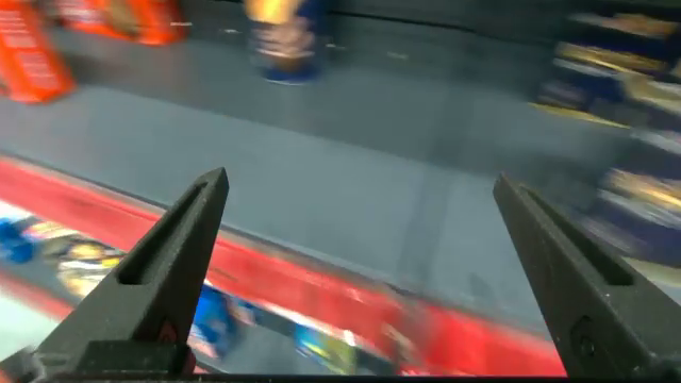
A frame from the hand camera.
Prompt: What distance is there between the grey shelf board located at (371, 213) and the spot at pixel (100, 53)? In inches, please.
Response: Approx. 18.3 inches.

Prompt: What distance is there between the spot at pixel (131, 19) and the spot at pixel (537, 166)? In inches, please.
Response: Approx. 21.6 inches.

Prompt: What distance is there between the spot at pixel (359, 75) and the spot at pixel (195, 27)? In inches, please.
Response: Approx. 10.5 inches.

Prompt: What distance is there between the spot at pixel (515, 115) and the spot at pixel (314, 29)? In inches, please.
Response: Approx. 9.7 inches.

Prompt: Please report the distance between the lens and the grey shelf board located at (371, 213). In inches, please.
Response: Approx. 11.0 inches.

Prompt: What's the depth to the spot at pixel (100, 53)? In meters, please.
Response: Approx. 0.487 meters.

